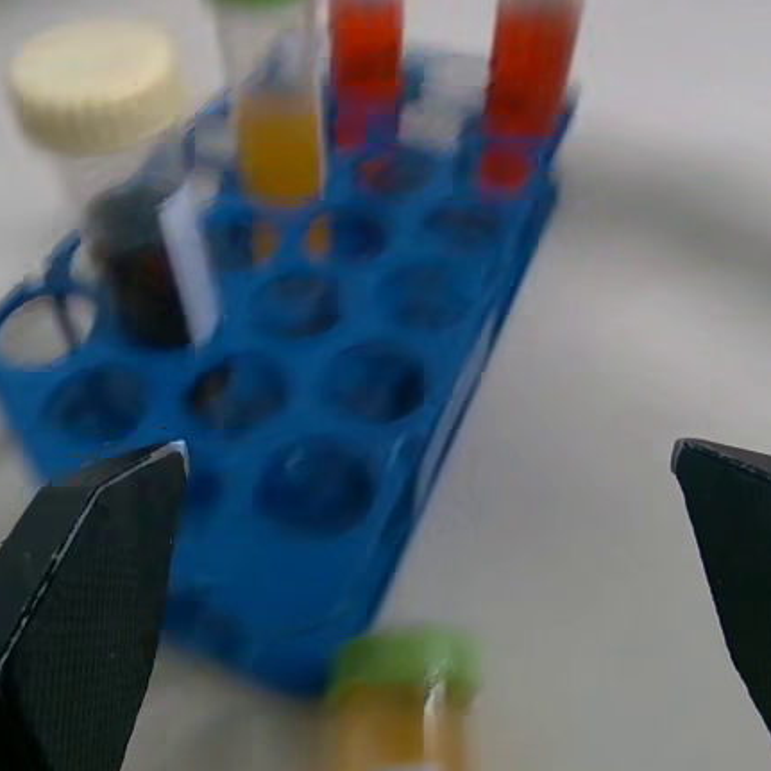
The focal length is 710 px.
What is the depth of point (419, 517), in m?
0.210
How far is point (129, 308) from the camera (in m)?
0.184
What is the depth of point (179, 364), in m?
0.192
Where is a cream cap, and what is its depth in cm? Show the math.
Location: (93, 86)
Edges: (14, 106), (178, 68)
Size in the image = sqrt((178 - 14)^2 + (106 - 68)^2) = 168 px
Real size ≈ 3.4 cm
Distance from the camera = focal length * real size / size in the image = 710 * 3.4 / 168 = 14.4 cm
